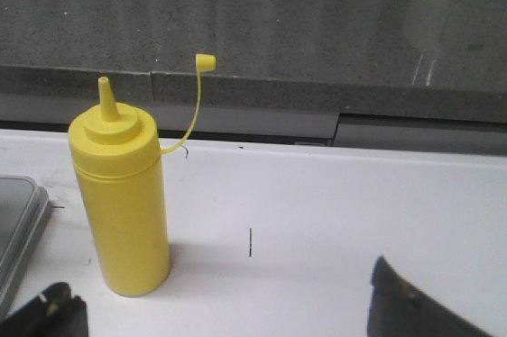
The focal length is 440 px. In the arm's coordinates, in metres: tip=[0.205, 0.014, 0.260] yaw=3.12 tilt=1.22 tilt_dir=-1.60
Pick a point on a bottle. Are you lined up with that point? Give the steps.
Bottle: pixel (121, 210)
Where the gripper would land, going straight down: below the image
Error right in the image ≈ -0.072 m
Error up in the image ≈ 0.165 m
Image right, in the arm's axes = (cos(yaw), sin(yaw)) = (cos(3.12), sin(3.12)) = (-1.000, 0.022)
Image up, in the arm's axes = (-sin(yaw), cos(yaw)) = (-0.022, -1.000)
Move = error right × image right + error up × image up = -0.072 × (-1.000, 0.022) + 0.165 × (-0.022, -1.000) = (0.068, -0.167) m
New position = tip + move = (0.205, 0.014) + (0.068, -0.167) = (0.273, -0.153) m
Length of the move = √(0.068² + (-0.167)²) = 0.180 m
Lined up (within 0.02 m)? 0.180 ≥ 0.02, so no
